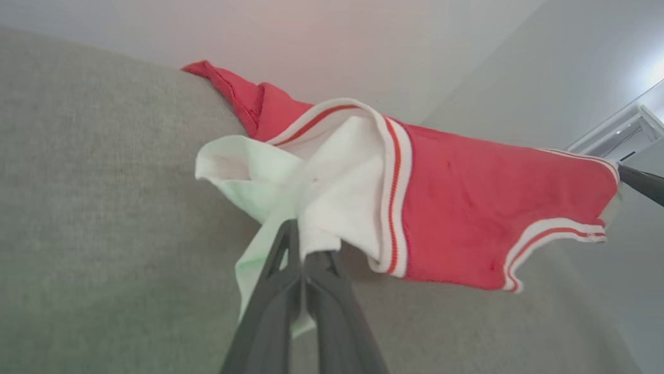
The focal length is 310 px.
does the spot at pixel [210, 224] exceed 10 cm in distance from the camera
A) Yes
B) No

A

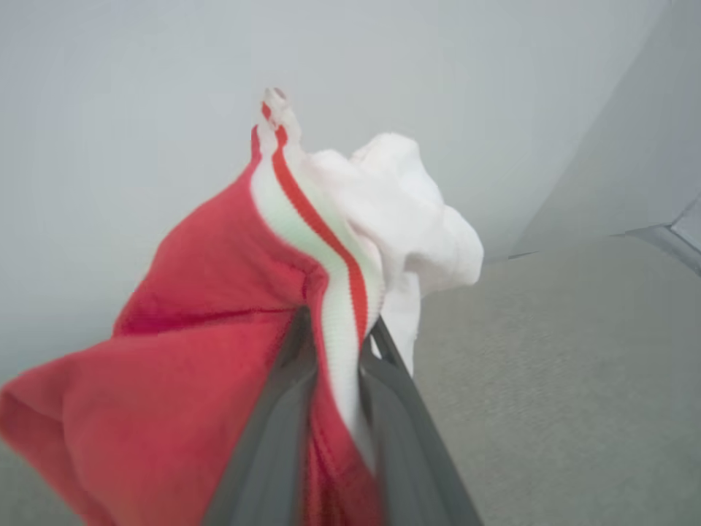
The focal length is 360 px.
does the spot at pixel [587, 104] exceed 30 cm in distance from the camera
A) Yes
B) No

A

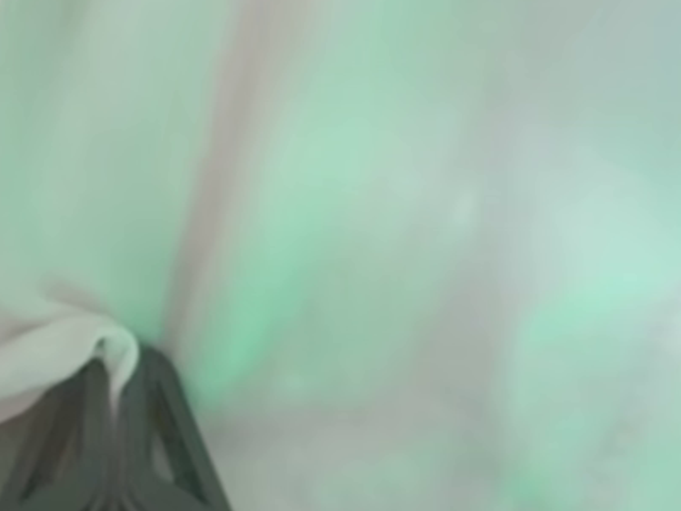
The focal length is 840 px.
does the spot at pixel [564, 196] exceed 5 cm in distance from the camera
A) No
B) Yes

B

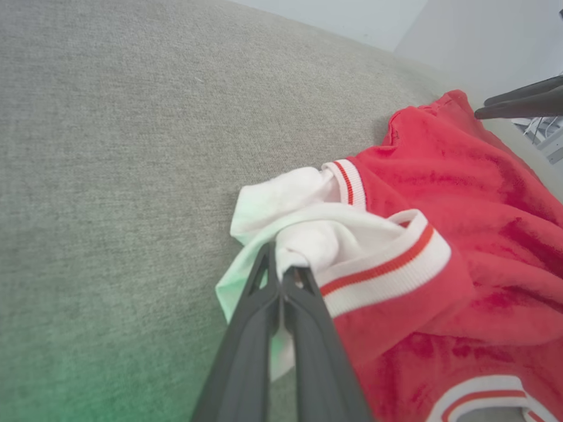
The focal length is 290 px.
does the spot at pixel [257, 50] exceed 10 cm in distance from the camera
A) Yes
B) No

A

